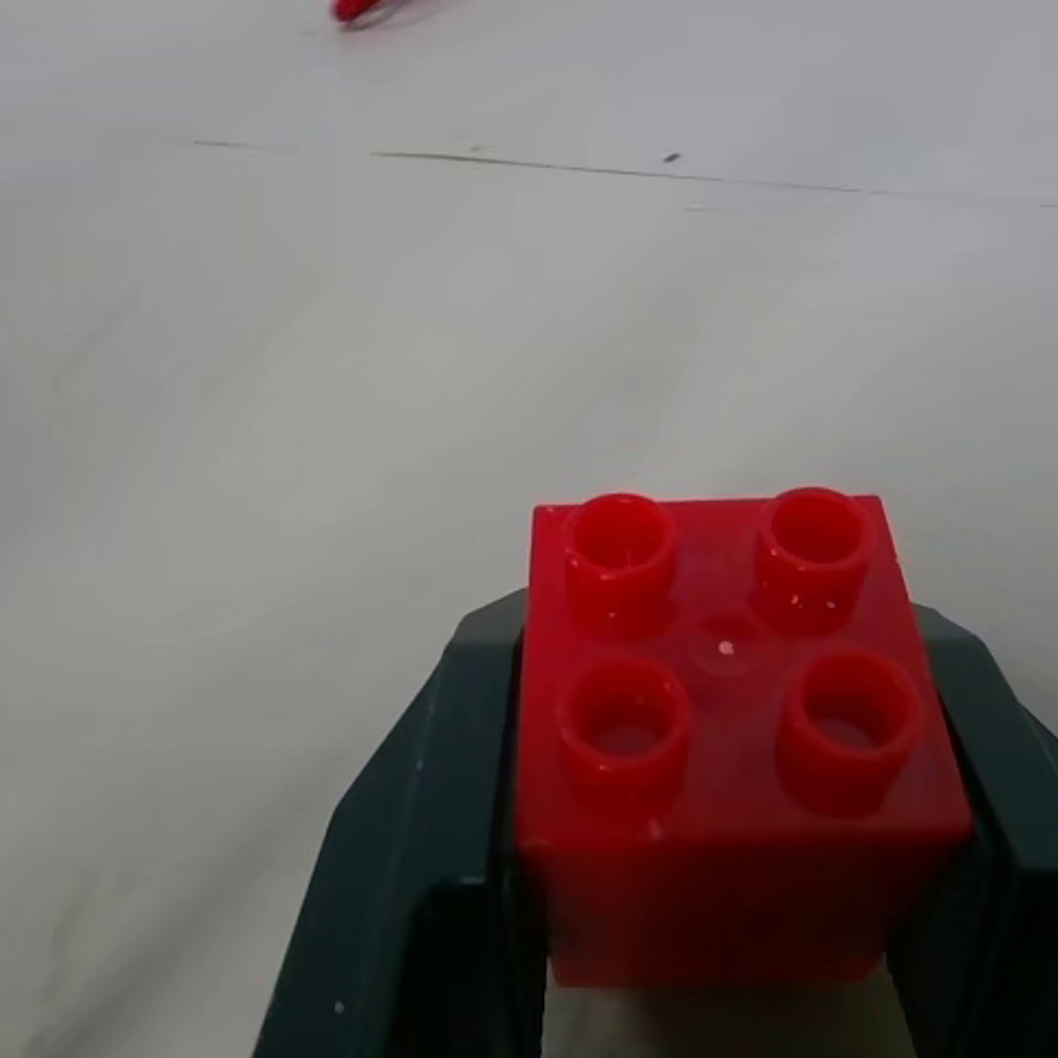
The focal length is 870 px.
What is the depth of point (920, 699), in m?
0.06
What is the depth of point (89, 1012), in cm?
8.8
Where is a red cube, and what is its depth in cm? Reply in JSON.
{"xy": [741, 794], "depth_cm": 6.0}
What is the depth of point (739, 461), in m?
0.13
